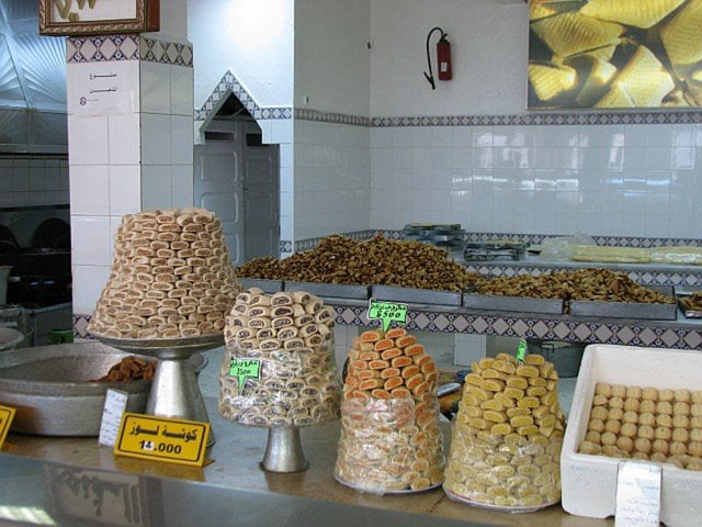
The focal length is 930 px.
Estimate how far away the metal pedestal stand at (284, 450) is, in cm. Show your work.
Endpoints: (260, 464), (308, 464)
Physical span ~ 14.9 cm
Apparent span = 308 - 260 = 48 px
Depth = focal length * physical span / apparent span = 930 * 14.9 / 48 = 288.7 cm
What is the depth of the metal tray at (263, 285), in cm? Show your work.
Endpoints: (239, 283), (282, 287)
Physical span ~ 31.6 cm
Apparent span = sqrt((282 - 239)**2 + (287 - 283)**2) = 43 px
Depth = focal length * physical span / apparent span = 930 * 31.6 / 43 = 683.4 cm
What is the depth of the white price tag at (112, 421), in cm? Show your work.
Endpoints: (118, 390), (106, 446)
Physical span ~ 19.6 cm
Apparent span = sqrt((118 - 106)**2 + (446 - 390)**2) = 57 px
Depth = focal length * physical span / apparent span = 930 * 19.6 / 57 = 319.8 cm
